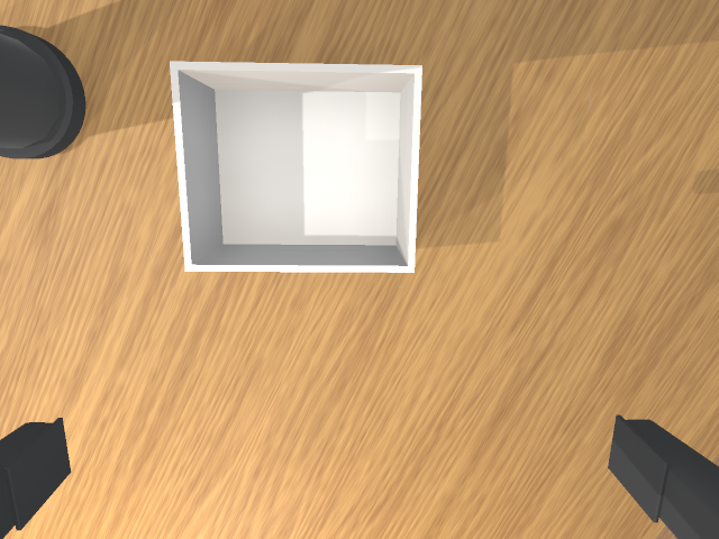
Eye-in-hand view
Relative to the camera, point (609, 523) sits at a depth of 0.446 m.
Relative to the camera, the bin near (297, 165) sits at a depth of 0.362 m.
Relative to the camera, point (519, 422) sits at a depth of 0.420 m.
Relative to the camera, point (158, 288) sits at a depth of 0.385 m.
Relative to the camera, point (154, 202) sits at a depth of 0.369 m.
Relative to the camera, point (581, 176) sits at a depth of 0.372 m.
